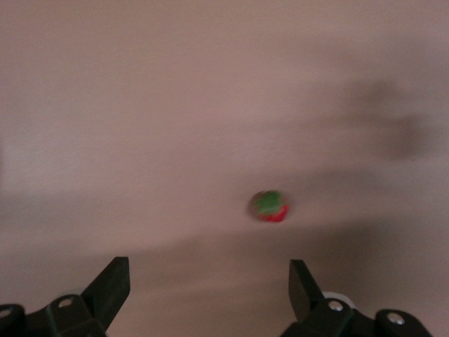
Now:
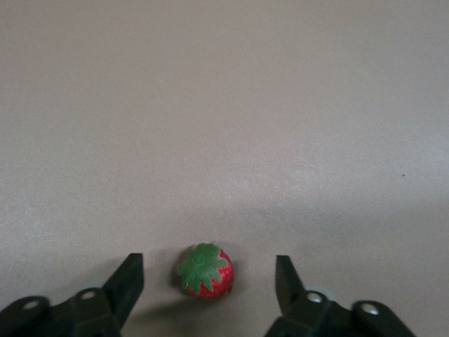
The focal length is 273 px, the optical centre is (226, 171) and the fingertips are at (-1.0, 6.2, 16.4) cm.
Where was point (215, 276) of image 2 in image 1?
[277, 210]
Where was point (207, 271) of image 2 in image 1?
[272, 208]
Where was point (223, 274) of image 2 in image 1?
[282, 209]
